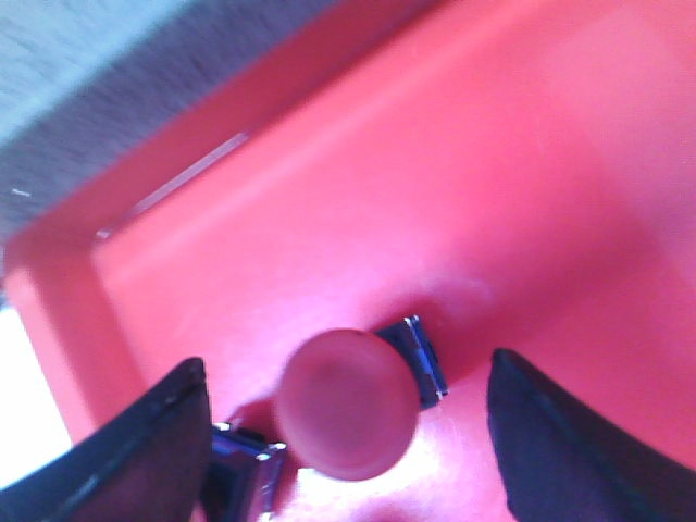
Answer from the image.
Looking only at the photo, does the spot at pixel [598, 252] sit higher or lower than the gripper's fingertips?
higher
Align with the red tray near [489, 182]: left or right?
right
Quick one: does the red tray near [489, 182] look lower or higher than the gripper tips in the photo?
higher
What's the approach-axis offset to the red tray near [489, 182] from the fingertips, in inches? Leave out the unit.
4.1
